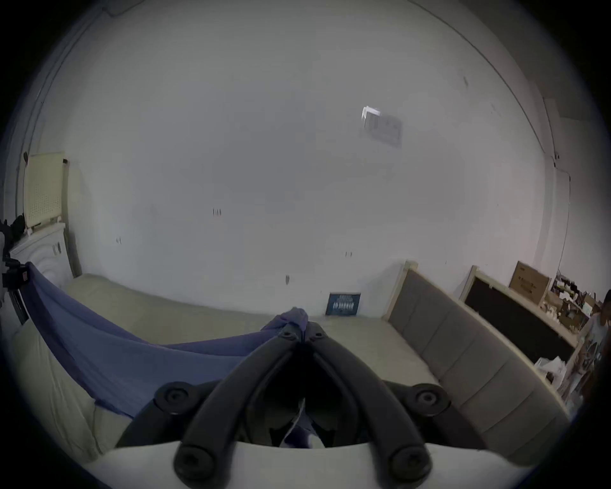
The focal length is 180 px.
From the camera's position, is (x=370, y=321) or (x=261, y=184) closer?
(x=261, y=184)

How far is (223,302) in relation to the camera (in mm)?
809

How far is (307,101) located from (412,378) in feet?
3.811

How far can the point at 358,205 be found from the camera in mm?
766

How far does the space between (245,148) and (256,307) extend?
2.355ft

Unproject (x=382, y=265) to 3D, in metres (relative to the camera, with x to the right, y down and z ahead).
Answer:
(0.396, 0.105, 0.877)

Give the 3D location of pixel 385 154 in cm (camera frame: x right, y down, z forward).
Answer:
(36.4, -41.4, 71.2)

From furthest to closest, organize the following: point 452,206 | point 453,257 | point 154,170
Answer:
point 453,257
point 452,206
point 154,170

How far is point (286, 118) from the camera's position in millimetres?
616

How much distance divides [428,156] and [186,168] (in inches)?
46.01

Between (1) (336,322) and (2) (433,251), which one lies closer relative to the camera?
(1) (336,322)

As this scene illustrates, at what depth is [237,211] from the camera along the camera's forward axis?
70.1 centimetres

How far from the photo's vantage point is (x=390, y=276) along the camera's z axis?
2.975ft

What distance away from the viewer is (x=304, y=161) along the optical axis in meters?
0.681

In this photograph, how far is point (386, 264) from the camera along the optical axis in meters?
0.880

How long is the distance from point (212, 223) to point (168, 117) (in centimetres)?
55.5

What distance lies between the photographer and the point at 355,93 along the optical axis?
608 mm

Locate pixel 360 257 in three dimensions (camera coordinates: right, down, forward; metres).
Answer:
(0.263, 0.060, 0.844)

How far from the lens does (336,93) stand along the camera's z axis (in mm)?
602

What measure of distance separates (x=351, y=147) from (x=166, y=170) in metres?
0.812

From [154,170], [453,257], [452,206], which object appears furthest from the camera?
[453,257]

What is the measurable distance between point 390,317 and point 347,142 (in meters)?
0.896

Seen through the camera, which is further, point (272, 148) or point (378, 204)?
point (378, 204)
